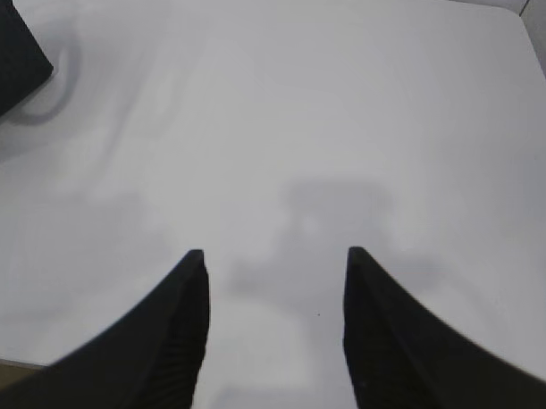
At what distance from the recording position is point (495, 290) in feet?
1.277

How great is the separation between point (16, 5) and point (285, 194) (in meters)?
0.452

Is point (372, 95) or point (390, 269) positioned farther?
point (372, 95)

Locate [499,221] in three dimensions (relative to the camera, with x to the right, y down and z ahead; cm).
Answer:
(22.2, 1.6, 43.1)

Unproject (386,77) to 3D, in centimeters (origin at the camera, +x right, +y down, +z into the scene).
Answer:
(14.2, -16.0, 54.3)

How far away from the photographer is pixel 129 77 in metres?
0.513

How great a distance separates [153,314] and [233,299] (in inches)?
11.47

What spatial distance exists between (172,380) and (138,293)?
30.6 centimetres

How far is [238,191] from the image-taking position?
43.2cm

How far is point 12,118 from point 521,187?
53.7cm

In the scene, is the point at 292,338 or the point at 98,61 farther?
the point at 98,61

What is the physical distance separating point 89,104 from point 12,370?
27.6 centimetres

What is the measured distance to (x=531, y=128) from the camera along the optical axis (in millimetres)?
508

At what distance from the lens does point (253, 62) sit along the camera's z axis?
0.541m

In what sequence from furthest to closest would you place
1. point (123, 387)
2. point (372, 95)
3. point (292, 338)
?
point (372, 95) > point (292, 338) > point (123, 387)

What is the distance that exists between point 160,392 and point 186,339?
0.067 ft

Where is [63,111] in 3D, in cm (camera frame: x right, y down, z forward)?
(-22.6, -10.1, 47.5)

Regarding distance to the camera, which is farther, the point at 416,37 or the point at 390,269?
the point at 416,37

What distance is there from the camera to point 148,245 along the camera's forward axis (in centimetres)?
39.3

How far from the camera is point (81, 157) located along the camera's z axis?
443mm

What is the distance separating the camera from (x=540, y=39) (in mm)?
630

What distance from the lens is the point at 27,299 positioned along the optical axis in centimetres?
36.0

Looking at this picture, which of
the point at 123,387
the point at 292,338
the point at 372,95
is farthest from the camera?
the point at 372,95
